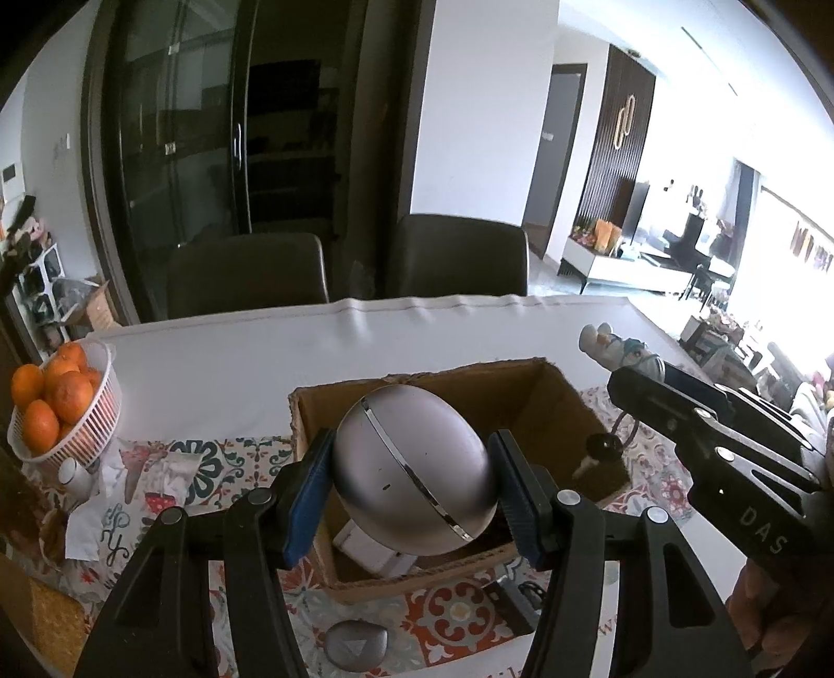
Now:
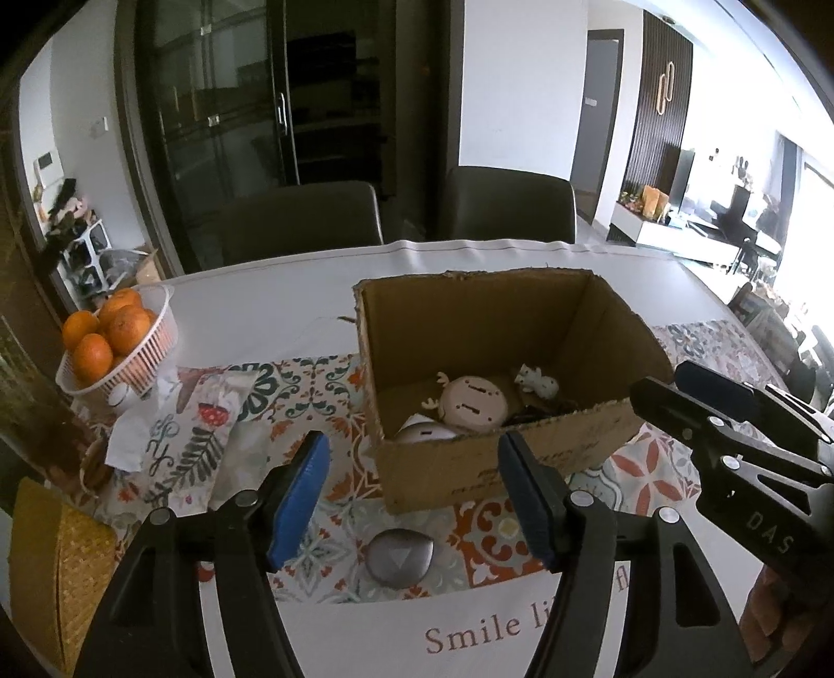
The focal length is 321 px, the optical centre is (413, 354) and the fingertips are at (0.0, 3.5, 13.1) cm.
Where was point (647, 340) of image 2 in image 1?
[599, 435]
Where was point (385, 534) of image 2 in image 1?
[340, 625]
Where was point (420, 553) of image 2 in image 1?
[375, 643]
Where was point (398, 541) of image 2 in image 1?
[353, 633]
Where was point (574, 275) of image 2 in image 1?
[526, 365]
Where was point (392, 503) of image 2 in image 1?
[343, 598]
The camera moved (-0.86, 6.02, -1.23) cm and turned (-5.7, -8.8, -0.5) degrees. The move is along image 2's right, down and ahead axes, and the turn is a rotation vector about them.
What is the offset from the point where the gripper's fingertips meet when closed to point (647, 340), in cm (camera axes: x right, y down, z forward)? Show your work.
Same point in image 1: (599, 435)
Lens distortion: too large to triangulate
Depth by eye ~ 21.7 cm
Right of the camera ~ 19.6 cm
Down from the camera ~ -1.2 cm
Offset = (right, down, depth) - fingertips = (19.6, -1.2, 21.7) - (0.0, 3.5, 13.1) = (19.6, -4.7, 8.6) cm
Between the fingers? no
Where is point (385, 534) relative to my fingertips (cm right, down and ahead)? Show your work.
Same point in image 1: (340, 625)
Lens distortion: too large to triangulate
Depth by eye ~ 23.2 cm
Right of the camera ~ -2.2 cm
Down from the camera ~ 14.7 cm
Offset = (right, down, depth) - fingertips = (-2.2, 14.7, 23.2) - (0.0, 3.5, 13.1) = (-2.2, 11.2, 10.1) cm
Between the fingers? no
